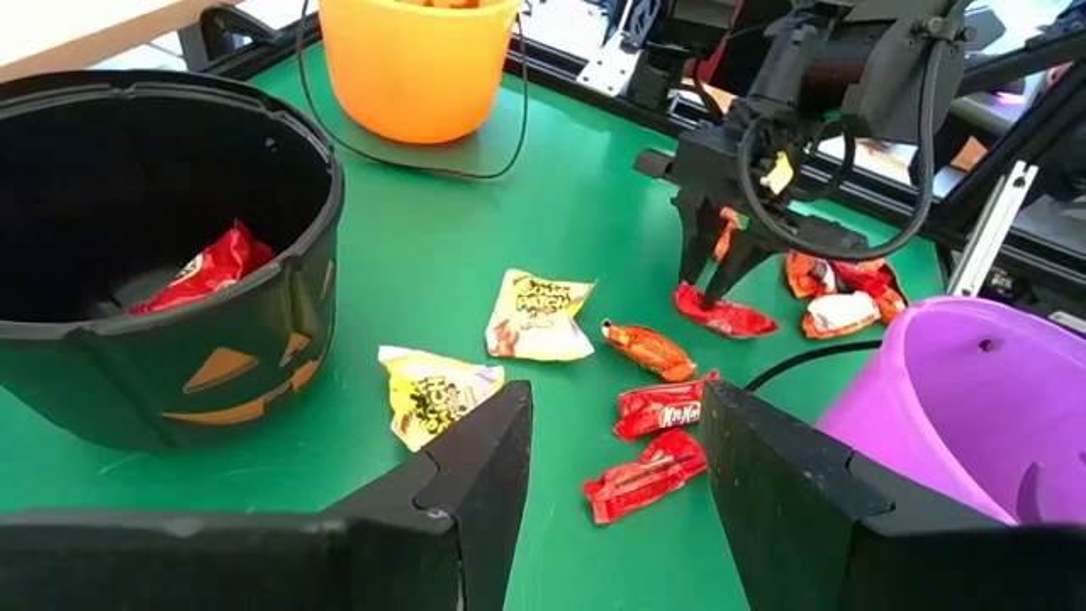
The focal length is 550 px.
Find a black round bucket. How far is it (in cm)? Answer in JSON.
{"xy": [148, 155], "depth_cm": 30.3}
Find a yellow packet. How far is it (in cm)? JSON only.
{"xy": [533, 331], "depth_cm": 37.9}
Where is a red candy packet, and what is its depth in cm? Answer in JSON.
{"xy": [240, 253], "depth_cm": 32.0}
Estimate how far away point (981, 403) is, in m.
0.346
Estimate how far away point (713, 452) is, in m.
0.096
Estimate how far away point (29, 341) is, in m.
0.177
